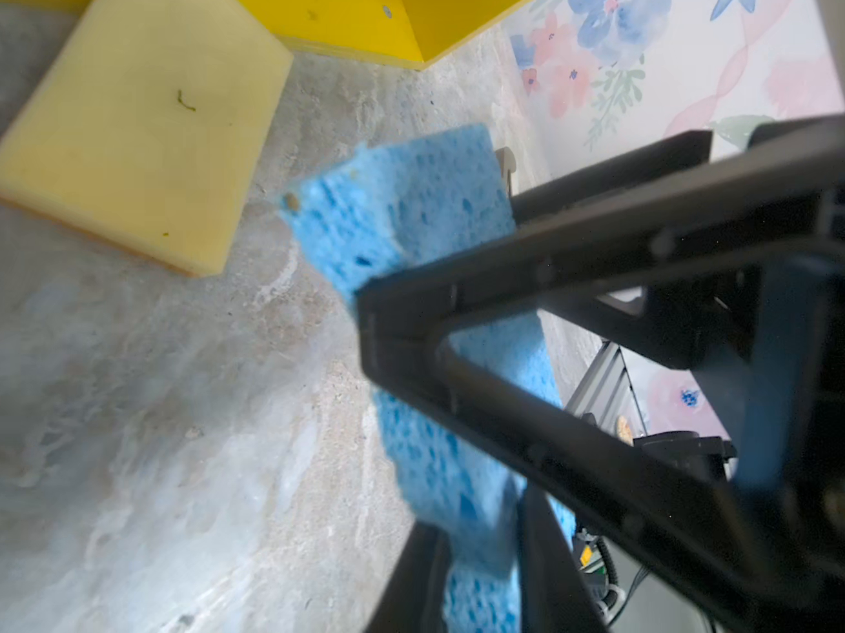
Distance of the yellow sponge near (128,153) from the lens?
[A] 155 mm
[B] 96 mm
A
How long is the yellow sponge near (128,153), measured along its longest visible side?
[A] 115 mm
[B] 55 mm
A
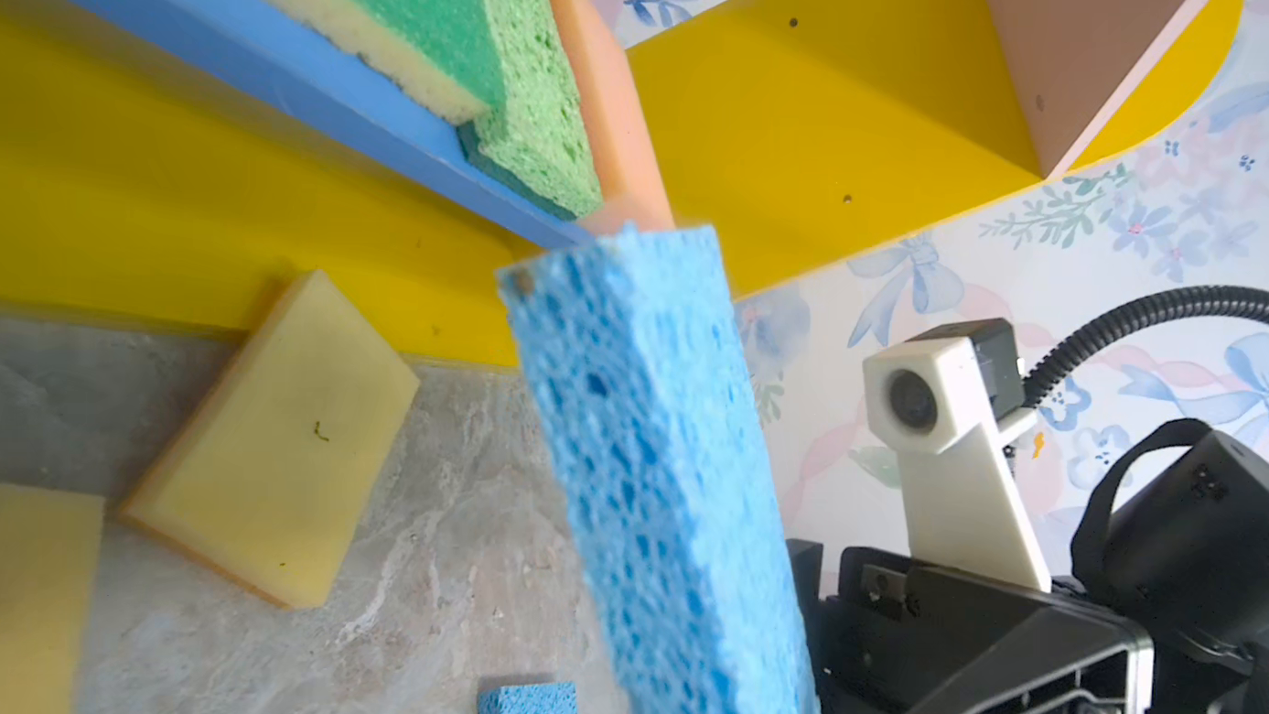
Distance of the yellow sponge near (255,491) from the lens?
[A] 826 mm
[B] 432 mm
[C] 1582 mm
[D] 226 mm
D
